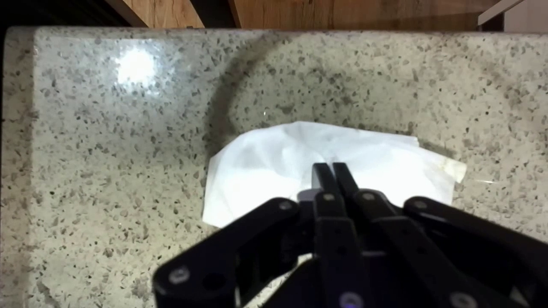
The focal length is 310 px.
**So how far away from us is the countertop at 120,184 in this picture? Measure in cm. Number only.**
20.3

**Where along the depth axis is the point at 332,96, counting from the camera? Measure in cm. Number only.**
20.4

**I'm checking: the small tissue paper at 265,162 further than 9 centimetres from the camera? Answer yes or no.**
Yes.

**Estimate how far from the lens the point at 525,162 is. Measure in cm. Number only.**
19.8

**What distance is the point at 173,241 from the camera at? Measure in cm. Number only.**
20.2

**How far is the small tissue paper at 265,162 located from the point at 525,162? Measure in cm. Number only.**
16.4

**Distance between the countertop at 120,184 and the point at 138,178 please
Measure in cm. Number only.**
1.3

**How far off is the point at 94,104 from whoever took this picture? Measure in cm. Number only.**
20.4

